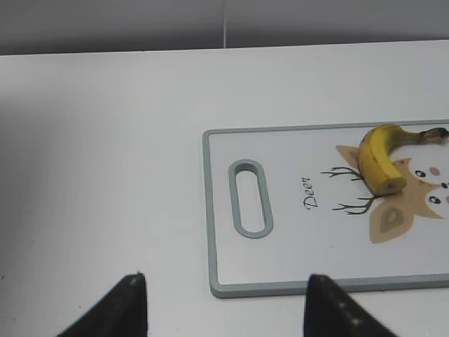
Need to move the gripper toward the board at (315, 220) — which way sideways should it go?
right
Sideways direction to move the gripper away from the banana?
left
